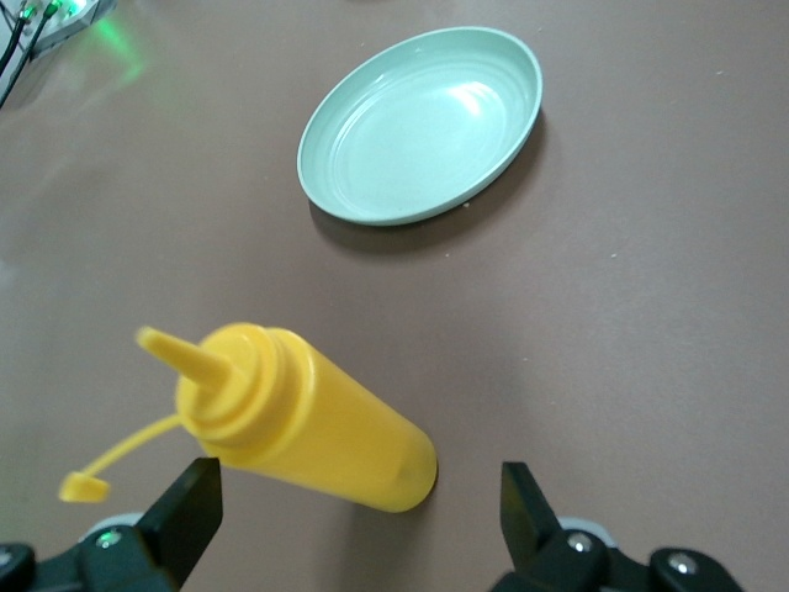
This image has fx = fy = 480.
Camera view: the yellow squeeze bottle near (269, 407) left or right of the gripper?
Left

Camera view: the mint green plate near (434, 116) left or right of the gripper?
Right

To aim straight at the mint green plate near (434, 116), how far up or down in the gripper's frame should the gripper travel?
179 mm up

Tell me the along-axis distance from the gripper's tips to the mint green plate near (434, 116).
About 242 mm

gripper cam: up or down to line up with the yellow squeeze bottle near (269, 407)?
Up

